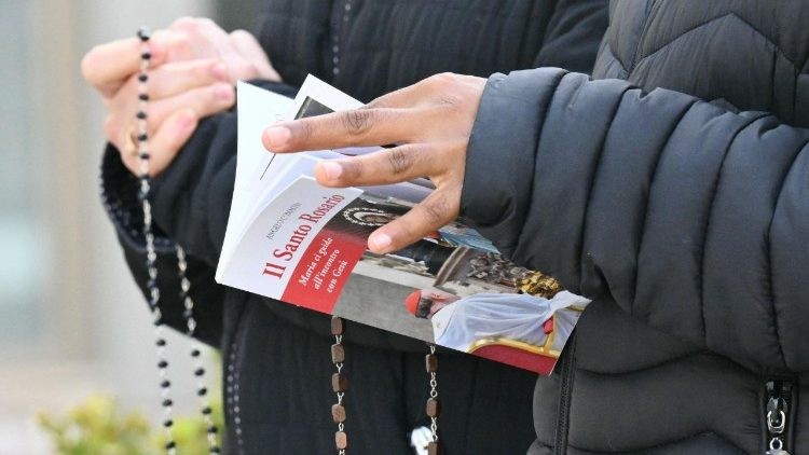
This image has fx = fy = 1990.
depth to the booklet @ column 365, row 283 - 109.2 centimetres.
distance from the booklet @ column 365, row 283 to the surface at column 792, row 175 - 26.3 centimetres.
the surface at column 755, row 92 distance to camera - 97.1 centimetres.
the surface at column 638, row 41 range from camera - 102.6 centimetres.
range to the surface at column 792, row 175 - 93.7 centimetres.
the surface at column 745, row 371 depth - 97.1 centimetres.
